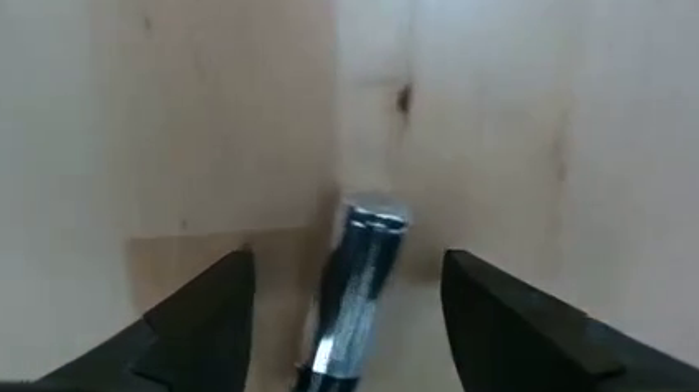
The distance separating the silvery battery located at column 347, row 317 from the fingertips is 12mm.
